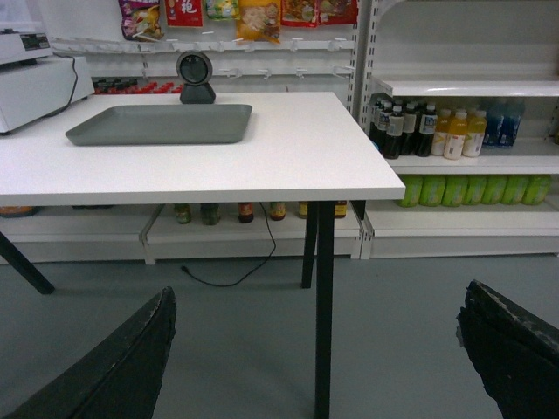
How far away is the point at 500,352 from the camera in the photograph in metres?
0.08

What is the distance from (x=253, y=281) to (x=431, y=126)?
0.96m

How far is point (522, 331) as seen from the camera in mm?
78

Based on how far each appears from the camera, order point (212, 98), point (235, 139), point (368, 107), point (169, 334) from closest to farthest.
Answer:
point (169, 334) < point (235, 139) < point (212, 98) < point (368, 107)

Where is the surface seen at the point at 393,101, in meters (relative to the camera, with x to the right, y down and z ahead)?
(0.471, -0.495, 1.506)

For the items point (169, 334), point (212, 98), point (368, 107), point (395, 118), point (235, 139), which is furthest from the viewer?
point (368, 107)

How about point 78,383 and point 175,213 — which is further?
point 175,213

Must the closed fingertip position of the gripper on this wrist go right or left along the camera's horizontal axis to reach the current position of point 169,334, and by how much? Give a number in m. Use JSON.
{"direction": "left", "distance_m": 0.041}

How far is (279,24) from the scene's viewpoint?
1389 millimetres

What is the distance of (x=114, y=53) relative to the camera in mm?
1472

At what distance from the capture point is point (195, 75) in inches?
36.82

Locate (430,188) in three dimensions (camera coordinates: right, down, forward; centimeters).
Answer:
(65.9, -12.5, 157.8)

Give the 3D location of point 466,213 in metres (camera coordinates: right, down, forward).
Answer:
(0.826, -0.010, 1.575)

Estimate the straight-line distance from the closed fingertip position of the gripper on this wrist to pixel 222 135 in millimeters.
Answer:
625

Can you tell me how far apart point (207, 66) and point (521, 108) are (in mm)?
1381

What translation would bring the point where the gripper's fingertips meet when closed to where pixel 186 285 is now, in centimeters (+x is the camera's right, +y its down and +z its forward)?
(-41.2, 26.2, 133.0)

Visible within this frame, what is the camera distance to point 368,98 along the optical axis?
159.1cm

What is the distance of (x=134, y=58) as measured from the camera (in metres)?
1.48

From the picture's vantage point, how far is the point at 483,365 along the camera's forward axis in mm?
89

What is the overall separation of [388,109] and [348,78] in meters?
0.25

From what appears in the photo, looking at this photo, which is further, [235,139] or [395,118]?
[395,118]

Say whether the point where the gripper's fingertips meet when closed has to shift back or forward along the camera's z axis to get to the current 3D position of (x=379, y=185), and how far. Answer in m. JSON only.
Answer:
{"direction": "forward", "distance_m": 0.421}

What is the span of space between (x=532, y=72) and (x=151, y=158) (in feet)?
5.55

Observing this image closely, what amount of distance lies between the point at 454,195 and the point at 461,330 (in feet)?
5.46

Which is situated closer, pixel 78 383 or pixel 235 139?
pixel 78 383

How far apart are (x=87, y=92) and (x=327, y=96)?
28.18 inches

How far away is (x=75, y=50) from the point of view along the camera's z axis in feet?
4.73
